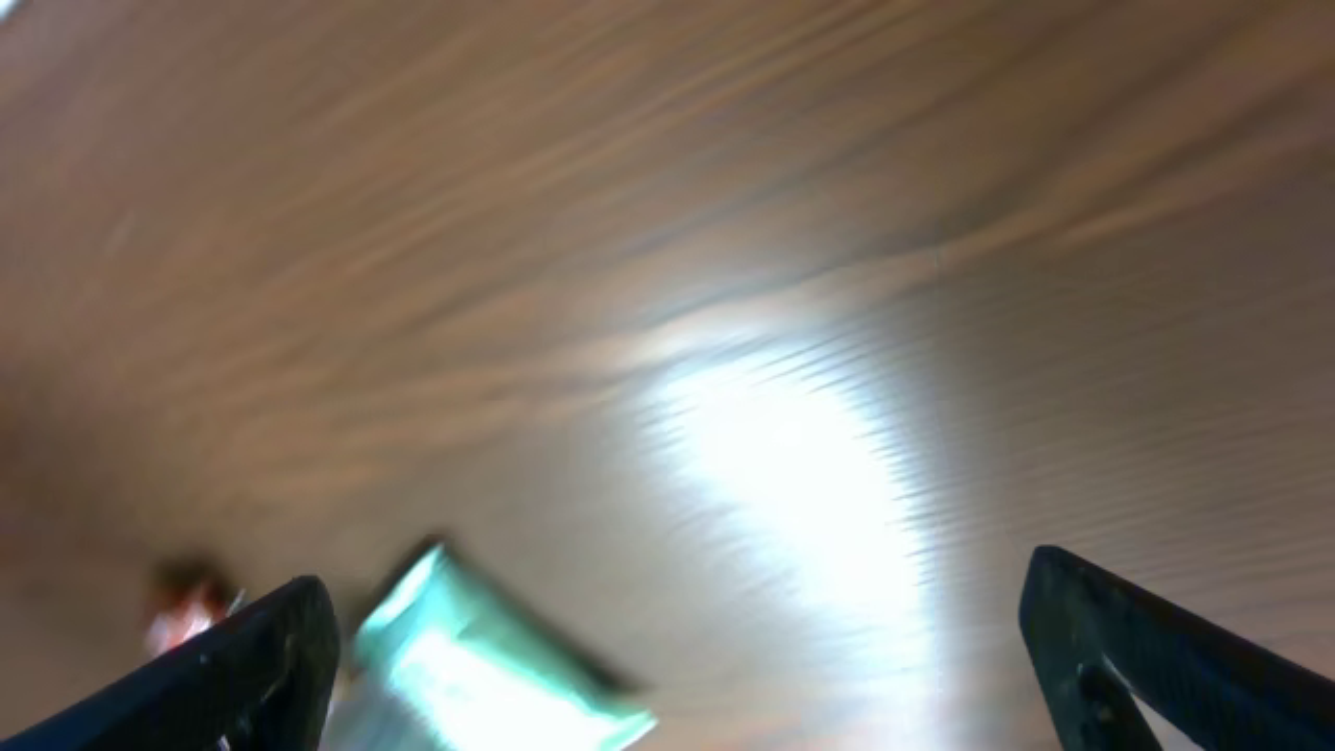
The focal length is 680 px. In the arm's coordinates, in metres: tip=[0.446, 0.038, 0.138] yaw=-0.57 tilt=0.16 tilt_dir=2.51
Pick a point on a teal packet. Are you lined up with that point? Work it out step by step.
Teal packet: pixel (497, 689)
Where the gripper would land: (732, 299)
Offset right in the picture ≈ -0.092 m
Offset up in the picture ≈ -0.175 m
Picture right, in the arm's axes = (cos(yaw), sin(yaw)) = (cos(-0.57), sin(-0.57)) = (0.842, -0.540)
Picture up, in the arm's axes = (-sin(yaw), cos(yaw)) = (0.540, 0.842)
Move = offset right × picture right + offset up × picture up = -0.092 × (0.842, -0.540) + (-0.175) × (0.540, 0.842) = (-0.172, -0.098) m
Goal = tip + move = (0.446, 0.038) + (-0.172, -0.098) = (0.274, -0.060) m
Distance to move = √((-0.172)² + (-0.098)²) = 0.198 m
Lined up (within 0.02 m)? 0.198 ≥ 0.02, so no
